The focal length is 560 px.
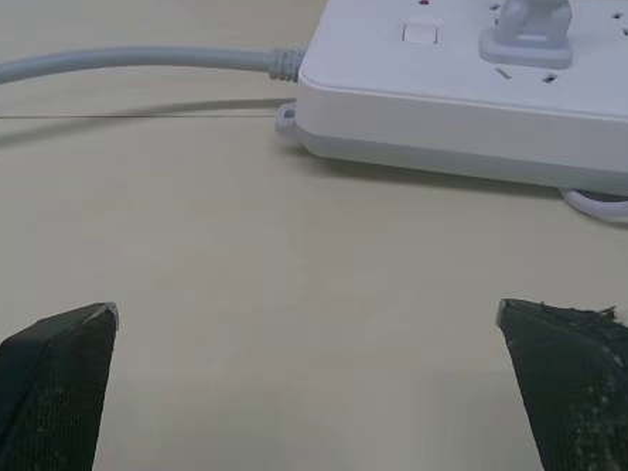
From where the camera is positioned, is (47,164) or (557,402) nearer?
(557,402)

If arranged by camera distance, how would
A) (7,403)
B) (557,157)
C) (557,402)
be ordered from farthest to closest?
(557,157) > (557,402) > (7,403)

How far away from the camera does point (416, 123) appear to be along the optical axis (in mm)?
183

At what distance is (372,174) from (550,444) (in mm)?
129

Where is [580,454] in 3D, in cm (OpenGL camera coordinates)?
(3.6, -3.0, -7.7)

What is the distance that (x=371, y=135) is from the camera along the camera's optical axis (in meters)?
0.187

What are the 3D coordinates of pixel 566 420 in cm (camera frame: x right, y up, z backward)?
(3.6, -2.7, -8.1)

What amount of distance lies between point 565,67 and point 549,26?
0.046ft

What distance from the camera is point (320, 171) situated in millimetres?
202

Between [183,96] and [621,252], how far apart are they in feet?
0.565

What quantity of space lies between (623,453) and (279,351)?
0.083 metres

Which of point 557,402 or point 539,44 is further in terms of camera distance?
point 539,44

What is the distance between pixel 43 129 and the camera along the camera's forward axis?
21.9 cm

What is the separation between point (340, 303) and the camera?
155 mm

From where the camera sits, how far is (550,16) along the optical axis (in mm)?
186

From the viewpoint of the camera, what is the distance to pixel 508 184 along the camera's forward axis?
7.86 inches

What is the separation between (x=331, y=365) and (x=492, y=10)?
156mm

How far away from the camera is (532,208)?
0.190 metres

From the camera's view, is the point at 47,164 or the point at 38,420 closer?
the point at 38,420

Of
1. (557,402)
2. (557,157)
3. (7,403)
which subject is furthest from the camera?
(557,157)

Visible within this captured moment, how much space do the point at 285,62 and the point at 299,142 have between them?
0.029 m

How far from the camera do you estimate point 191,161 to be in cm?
20.5

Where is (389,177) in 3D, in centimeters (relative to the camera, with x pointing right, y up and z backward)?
(2.6, 2.0, -20.1)
